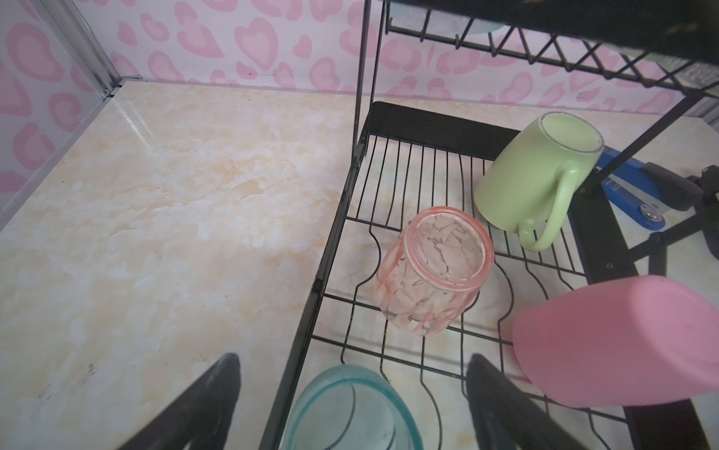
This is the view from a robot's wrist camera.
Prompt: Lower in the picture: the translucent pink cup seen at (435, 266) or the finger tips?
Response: The finger tips

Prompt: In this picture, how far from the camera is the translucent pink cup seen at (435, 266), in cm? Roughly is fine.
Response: Around 17 cm

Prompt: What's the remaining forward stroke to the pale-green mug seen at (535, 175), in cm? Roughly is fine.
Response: Around 17 cm

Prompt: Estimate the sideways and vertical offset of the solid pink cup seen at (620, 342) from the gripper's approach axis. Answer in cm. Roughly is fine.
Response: 17 cm to the right / 4 cm down

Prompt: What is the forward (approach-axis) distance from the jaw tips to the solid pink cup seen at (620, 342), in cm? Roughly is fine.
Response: Around 4 cm

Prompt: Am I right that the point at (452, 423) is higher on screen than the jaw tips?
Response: No

